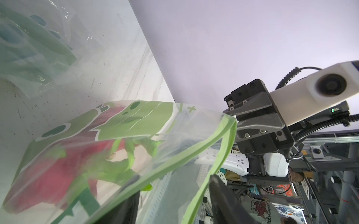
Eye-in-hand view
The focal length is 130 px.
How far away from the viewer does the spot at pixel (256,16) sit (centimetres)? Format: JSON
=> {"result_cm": 46.6}
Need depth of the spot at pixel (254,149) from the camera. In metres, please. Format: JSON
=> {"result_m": 0.195}
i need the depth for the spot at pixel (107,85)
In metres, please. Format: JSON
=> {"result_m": 0.383}
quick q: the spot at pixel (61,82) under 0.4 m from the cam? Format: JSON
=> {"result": true}
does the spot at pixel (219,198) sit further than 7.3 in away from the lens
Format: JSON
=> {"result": false}
